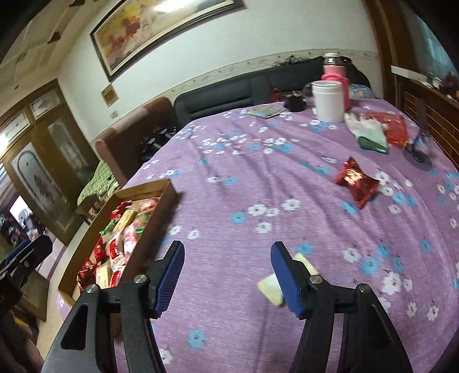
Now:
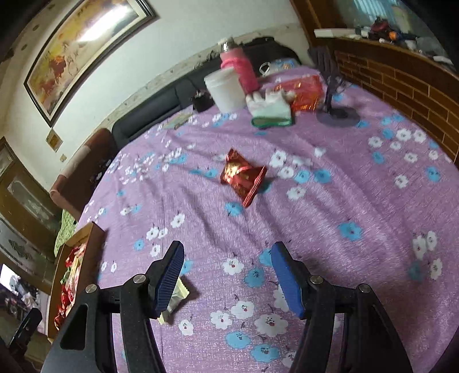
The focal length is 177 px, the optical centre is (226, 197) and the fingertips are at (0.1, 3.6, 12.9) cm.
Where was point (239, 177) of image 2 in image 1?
[360, 183]
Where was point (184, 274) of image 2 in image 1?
[304, 256]
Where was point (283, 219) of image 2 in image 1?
[387, 226]
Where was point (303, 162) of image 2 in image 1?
[400, 187]
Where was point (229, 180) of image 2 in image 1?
[351, 183]
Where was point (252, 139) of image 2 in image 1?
[360, 154]
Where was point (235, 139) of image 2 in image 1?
[344, 149]
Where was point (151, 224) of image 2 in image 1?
[255, 200]
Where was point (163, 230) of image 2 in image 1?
[273, 209]
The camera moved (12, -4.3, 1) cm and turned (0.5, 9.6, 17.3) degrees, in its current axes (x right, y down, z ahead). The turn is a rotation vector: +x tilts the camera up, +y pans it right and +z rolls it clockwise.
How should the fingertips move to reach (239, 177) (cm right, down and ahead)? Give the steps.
Same point in image 1: (360, 183)
Lens distortion: too large to triangulate
Estimated depth: about 20.8 cm
Right of the camera = (x - centre x) * depth / focal length = (239 - 226) * 20.8 / 177 = 1.5 cm
Down from the camera = (y - centre y) * depth / focal length = (177 - 197) * 20.8 / 177 = -2.4 cm
From the fingertips = (right, down, depth) - fingertips = (1.5, -2.4, 20.8) - (0.1, 3.6, 12.9) = (1.4, -6.0, 7.9) cm
If I closed now, would that point be between the fingertips? no
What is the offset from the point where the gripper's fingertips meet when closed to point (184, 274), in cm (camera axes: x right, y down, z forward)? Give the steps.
Same point in image 1: (304, 256)
Lens distortion: too large to triangulate
Estimated depth: about 18.3 cm
Right of the camera: about -4.9 cm
Down from the camera: about 8.7 cm
From the fingertips = (right, down, depth) - fingertips = (-4.9, 8.7, 18.3) - (0.1, 3.6, 12.9) = (-5.0, 5.1, 5.4) cm
If I closed now, would that point be between the fingertips? no
